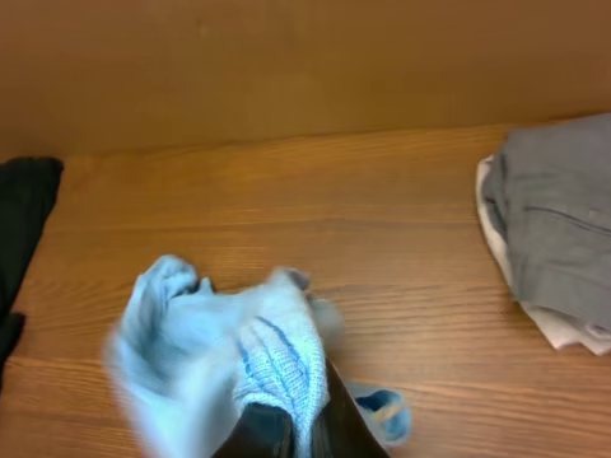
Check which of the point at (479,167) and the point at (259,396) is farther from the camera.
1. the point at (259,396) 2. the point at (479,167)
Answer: 2.
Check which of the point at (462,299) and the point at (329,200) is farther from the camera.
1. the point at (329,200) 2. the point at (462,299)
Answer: 1.
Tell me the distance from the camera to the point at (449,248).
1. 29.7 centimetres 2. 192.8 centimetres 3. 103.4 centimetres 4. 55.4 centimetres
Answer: 4.
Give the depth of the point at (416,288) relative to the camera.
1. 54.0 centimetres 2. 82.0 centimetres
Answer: 1.
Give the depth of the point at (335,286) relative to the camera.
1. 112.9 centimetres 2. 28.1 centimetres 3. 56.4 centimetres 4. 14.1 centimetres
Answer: 3.
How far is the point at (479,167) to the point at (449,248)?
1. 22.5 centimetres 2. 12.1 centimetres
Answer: 2.
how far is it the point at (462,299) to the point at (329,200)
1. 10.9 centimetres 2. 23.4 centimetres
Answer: 2.
